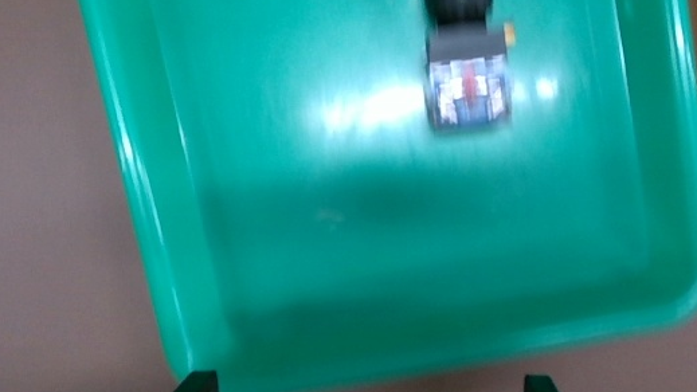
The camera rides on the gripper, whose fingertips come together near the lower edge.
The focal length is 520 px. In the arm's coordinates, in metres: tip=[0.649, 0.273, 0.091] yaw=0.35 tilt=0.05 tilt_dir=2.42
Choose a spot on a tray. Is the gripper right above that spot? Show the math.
Tray: at (333, 243)
Spot straight below the gripper: (390, 307)
Error right in the image ~ -0.028 m
Error up in the image ~ 0.031 m
Image right, in the arm's axes = (cos(yaw), sin(yaw)) = (cos(0.35), sin(0.35)) = (0.939, 0.343)
Image up, in the arm's axes = (-sin(yaw), cos(yaw)) = (-0.343, 0.939)
Move = error right * image right + error up * image up = -0.028 * (0.939, 0.343) + 0.031 * (-0.343, 0.939) = (-0.037, 0.020) m
Target = tip + move = (0.649, 0.273) + (-0.037, 0.020) = (0.612, 0.293) m
Distance to move = sqrt((-0.037)**2 + 0.020**2) = 0.042 m
Lined up (within 0.02 m)? 0.042 >= 0.02, so no
